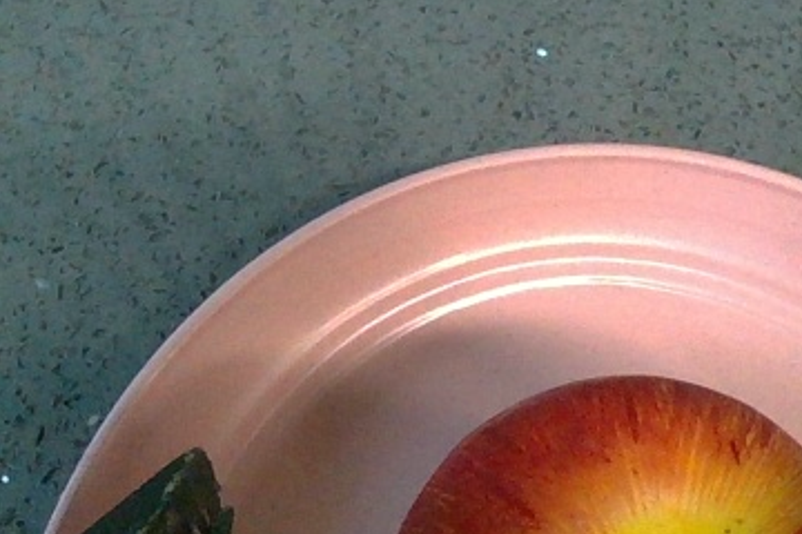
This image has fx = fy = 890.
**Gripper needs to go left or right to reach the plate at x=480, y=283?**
Left for the plate.

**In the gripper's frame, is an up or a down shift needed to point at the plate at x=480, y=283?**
The gripper should go down.

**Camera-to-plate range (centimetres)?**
I'd estimate 19.0 cm.

